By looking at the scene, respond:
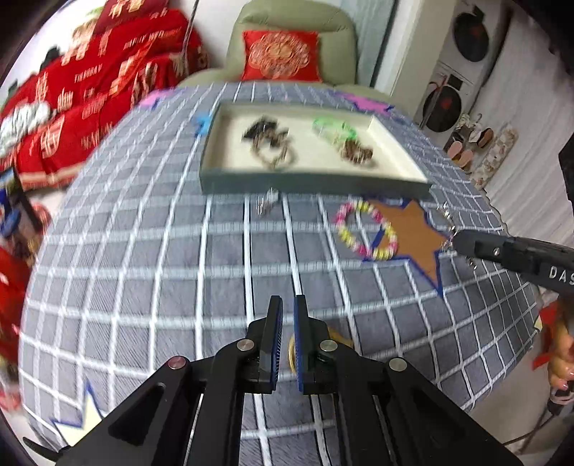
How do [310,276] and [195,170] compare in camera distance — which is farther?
[195,170]

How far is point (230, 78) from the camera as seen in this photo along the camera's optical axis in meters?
0.791

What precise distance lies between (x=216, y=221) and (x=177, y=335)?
11.8 centimetres

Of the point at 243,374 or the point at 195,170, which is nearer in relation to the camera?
the point at 243,374

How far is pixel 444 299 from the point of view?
0.201 meters

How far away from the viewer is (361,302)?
0.189 metres

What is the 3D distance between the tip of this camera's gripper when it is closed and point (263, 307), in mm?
53

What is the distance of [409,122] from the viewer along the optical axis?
0.527 meters

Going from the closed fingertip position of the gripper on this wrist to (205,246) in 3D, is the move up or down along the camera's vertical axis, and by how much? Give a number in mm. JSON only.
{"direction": "up", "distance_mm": 34}

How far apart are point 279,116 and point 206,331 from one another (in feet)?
1.204

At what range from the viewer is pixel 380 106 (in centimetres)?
55.7

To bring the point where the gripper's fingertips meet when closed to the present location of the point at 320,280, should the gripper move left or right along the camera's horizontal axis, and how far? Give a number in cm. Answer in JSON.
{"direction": "right", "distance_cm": 2.8}

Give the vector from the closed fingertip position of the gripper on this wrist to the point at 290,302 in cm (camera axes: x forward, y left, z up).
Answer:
(5.1, -0.1, -1.3)

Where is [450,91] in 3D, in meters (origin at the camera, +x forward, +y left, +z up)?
(1.181, -1.403, 1.337)

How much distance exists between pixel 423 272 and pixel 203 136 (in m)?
0.370

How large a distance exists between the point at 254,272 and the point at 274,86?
1.879 feet

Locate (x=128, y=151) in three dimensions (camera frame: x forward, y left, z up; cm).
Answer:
(27.4, 27.1, 15.9)

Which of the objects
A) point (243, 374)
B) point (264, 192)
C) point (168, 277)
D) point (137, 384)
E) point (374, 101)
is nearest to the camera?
point (243, 374)

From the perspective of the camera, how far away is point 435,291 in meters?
0.205

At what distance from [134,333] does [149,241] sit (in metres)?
0.095

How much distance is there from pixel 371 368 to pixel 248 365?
46 mm

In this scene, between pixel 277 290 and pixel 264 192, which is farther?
pixel 264 192

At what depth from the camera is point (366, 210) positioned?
25.6cm

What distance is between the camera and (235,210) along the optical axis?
0.747ft

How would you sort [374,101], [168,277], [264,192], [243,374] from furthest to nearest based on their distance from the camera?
[374,101] → [264,192] → [168,277] → [243,374]

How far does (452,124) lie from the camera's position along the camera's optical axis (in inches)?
58.18

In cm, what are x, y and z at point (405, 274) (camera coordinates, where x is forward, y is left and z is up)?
(21.3, -12.4, -3.1)
